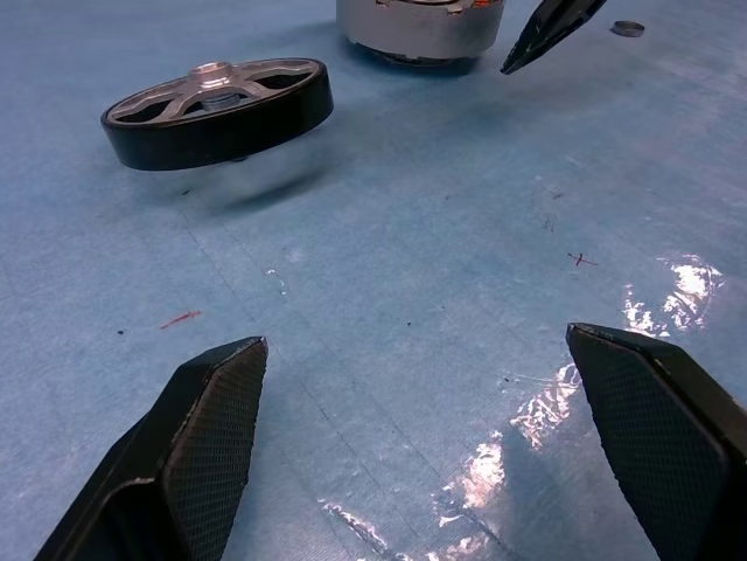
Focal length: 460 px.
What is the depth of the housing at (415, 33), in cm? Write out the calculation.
True span ≈ 8.3 cm
Endpoints: (342, 33), (496, 33)
Apparent span = 496 − 342 = 154 px
Distance from the camera = focal length × true span ÷ apparent span = 460 × 8.3 ÷ 154 = 24.8 cm
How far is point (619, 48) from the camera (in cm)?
29.2
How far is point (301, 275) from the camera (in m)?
0.15
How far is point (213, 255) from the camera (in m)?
0.15
